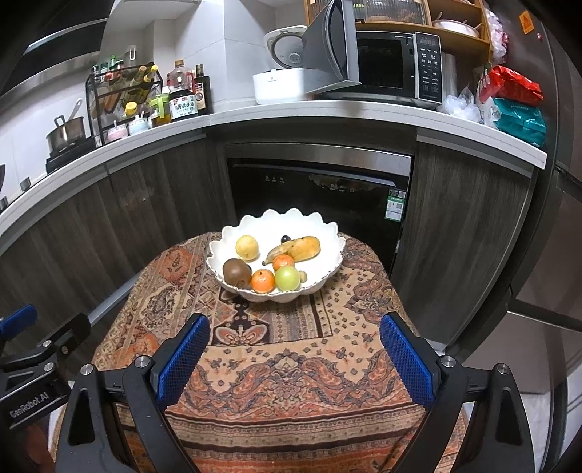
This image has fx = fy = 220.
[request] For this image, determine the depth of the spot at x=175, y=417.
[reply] 0.225 m
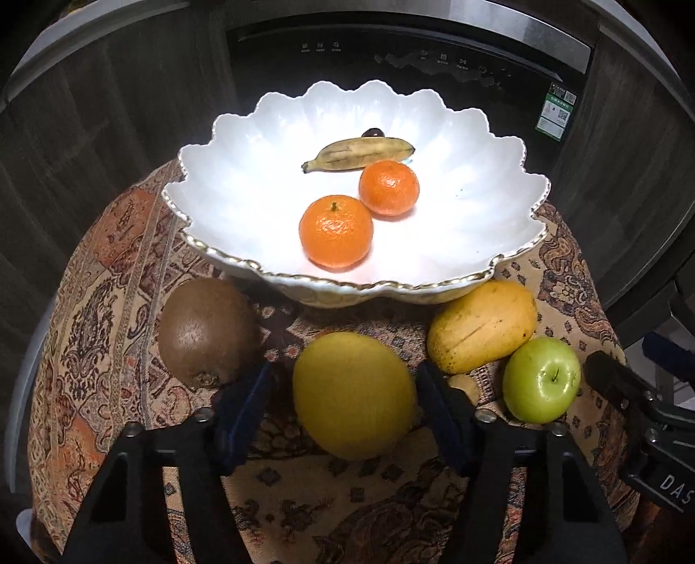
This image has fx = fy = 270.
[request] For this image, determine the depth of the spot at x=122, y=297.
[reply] 0.173 m
